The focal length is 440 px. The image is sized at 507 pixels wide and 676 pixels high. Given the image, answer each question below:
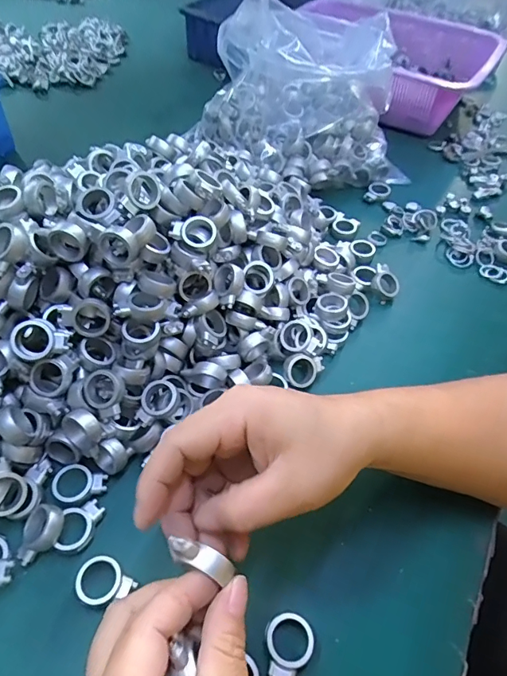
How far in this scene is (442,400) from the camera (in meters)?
0.255

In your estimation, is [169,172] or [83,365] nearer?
[83,365]

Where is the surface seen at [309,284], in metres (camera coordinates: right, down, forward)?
(0.048, -0.046, 0.384)

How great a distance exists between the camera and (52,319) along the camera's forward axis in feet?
0.988

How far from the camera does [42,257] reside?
11.53 inches

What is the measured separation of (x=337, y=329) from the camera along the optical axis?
0.371 meters

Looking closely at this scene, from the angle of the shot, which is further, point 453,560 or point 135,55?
point 135,55

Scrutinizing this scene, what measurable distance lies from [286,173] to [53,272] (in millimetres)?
291

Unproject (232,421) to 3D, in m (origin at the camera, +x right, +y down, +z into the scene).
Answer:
(-0.010, 0.040, 0.207)

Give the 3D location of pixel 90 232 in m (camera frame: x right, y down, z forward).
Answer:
(-0.110, -0.070, 0.294)

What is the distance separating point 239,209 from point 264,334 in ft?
0.333

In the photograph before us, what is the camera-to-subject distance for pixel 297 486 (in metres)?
0.204

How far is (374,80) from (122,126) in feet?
1.189

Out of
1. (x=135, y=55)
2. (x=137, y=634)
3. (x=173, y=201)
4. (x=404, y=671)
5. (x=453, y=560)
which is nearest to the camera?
(x=137, y=634)

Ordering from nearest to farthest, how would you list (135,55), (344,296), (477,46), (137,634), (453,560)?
(137,634), (453,560), (344,296), (477,46), (135,55)

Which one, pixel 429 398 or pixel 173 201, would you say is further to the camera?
pixel 173 201

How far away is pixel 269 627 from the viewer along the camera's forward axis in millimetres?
241

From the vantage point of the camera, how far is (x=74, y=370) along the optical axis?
0.962ft

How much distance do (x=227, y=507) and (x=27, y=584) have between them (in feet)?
0.474

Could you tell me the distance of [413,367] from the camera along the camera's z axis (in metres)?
0.384

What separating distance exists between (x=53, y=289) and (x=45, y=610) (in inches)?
7.86

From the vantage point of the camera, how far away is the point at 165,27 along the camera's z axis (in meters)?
0.809

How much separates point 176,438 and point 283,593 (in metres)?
0.131
